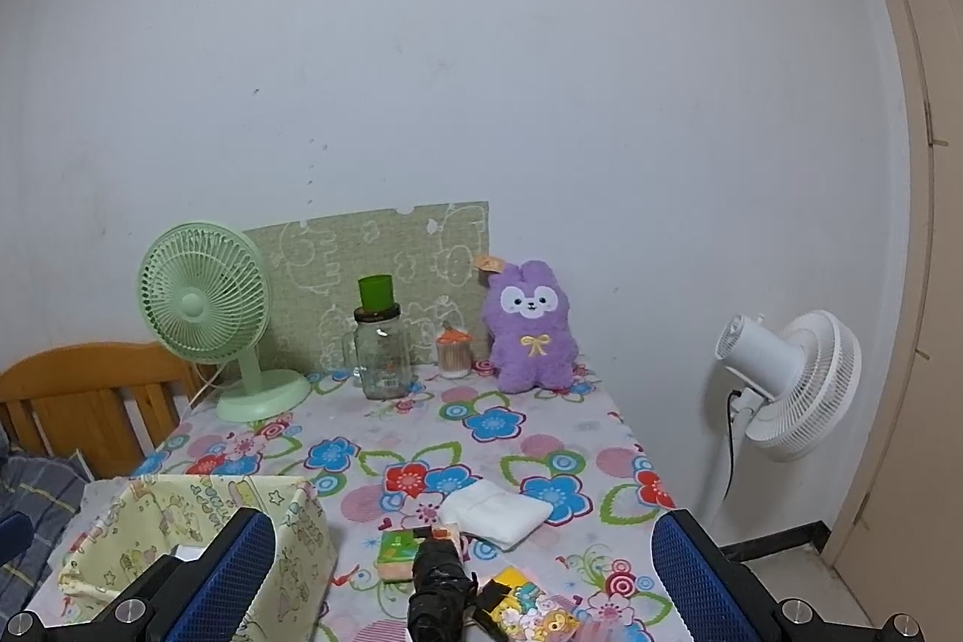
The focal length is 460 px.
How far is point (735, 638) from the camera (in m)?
0.066
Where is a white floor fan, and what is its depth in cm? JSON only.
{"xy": [800, 374], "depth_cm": 62.2}
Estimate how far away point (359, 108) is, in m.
0.643
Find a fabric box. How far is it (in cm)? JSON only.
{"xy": [156, 515], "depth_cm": 36.5}
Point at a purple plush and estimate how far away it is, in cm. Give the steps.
Position in the image: (525, 308)
Edge pixels: (492, 334), (567, 320)
Apparent span = sqrt((567 - 492)^2 + (334 - 320)^2) = 76 px
Real span: about 12.0 cm
Depth = focal length * real span / apparent span = 460 * 12.0 / 76 = 72.6 cm
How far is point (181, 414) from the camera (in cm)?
86.9
